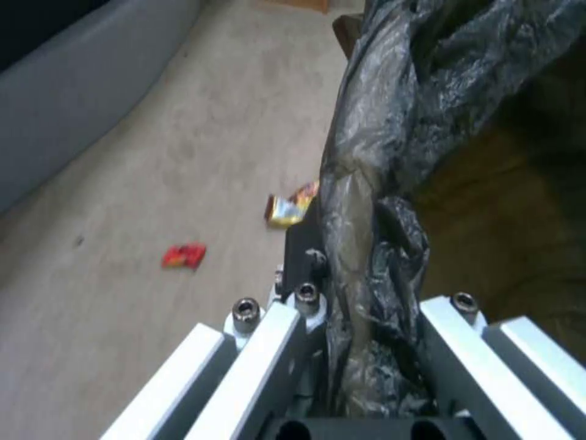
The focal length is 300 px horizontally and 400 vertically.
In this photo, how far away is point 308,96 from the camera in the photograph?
87.3cm

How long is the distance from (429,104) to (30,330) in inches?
23.68

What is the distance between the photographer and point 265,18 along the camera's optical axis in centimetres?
112.3

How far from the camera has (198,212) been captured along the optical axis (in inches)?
24.02

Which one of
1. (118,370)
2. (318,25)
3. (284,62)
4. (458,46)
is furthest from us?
(318,25)

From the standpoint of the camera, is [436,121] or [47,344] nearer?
[436,121]

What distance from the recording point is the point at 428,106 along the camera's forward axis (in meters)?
0.13

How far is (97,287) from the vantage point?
20.04 inches

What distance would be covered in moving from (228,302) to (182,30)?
2.450 ft

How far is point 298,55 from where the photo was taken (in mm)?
1002

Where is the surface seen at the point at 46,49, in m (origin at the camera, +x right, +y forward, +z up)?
(-0.448, 0.534, 0.236)

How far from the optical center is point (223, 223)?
60.0 cm

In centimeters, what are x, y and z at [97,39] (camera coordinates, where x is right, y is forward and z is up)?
(-40.0, 60.3, 28.1)

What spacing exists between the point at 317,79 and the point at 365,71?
84.9 centimetres

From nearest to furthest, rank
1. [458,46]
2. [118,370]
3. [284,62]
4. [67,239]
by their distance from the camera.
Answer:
[458,46] → [118,370] → [67,239] → [284,62]

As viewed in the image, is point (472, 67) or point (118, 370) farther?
point (118, 370)

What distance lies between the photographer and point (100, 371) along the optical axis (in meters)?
0.44

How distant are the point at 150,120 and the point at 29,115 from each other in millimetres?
249

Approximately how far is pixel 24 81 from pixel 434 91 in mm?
673

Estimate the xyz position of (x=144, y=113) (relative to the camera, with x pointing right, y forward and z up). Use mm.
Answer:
(-380, 763, 209)

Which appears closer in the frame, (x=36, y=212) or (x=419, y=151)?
(x=419, y=151)

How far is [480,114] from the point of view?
0.14 m

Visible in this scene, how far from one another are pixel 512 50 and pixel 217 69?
0.89 metres
